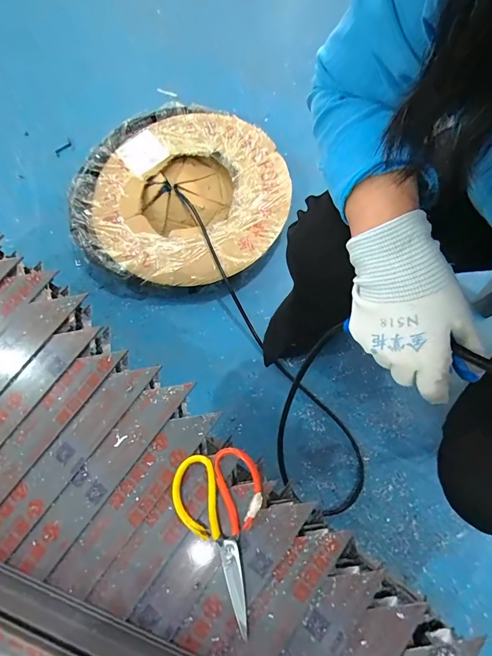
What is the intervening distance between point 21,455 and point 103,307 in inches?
15.97

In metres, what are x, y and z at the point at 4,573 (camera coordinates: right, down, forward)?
(-0.308, 0.314, 0.449)

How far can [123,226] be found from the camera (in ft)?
2.759

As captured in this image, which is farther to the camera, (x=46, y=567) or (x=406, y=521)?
(x=406, y=521)

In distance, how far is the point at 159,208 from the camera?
0.862m

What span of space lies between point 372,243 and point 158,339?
64.0 centimetres

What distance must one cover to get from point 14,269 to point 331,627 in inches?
26.48

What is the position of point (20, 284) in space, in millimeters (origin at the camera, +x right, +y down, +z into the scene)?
(-355, -68, 565)

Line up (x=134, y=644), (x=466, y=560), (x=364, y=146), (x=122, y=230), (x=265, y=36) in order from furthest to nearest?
(x=265, y=36)
(x=122, y=230)
(x=466, y=560)
(x=134, y=644)
(x=364, y=146)

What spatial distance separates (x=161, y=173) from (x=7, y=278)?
0.470 meters

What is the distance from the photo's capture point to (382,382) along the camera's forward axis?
2.481ft

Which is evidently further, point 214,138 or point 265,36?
point 265,36

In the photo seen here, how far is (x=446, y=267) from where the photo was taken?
0.253m

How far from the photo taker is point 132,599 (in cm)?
43.1

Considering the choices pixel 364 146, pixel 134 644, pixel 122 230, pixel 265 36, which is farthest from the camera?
pixel 265 36

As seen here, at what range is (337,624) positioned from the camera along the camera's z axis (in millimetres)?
418

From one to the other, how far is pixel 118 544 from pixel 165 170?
0.797 meters

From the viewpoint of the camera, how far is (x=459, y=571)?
0.654 meters

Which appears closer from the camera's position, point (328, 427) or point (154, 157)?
point (328, 427)

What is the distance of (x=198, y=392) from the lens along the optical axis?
30.56 inches

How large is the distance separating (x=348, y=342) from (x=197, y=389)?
0.346 m

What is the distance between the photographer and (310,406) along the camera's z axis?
0.752 metres

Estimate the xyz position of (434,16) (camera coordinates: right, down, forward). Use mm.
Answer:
(106, -175, 205)
